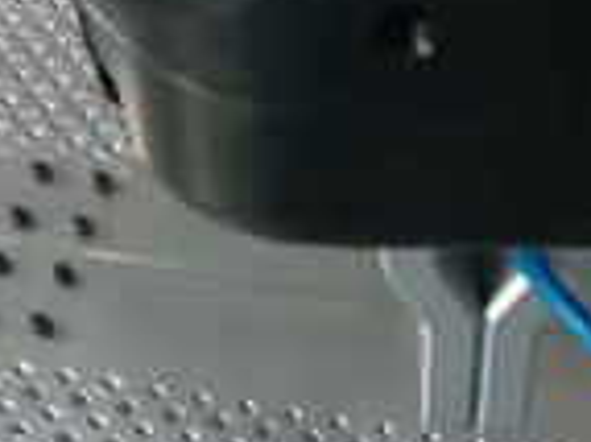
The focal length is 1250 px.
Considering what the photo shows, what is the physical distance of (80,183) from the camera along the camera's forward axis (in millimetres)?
622

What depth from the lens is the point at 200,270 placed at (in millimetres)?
587

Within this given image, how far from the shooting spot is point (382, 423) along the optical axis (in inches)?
20.88

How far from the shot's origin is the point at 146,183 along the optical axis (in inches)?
24.56

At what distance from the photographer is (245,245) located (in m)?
0.597

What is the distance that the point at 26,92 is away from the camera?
66.6cm

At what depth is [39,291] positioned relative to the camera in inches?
22.71

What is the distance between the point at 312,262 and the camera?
0.590 meters
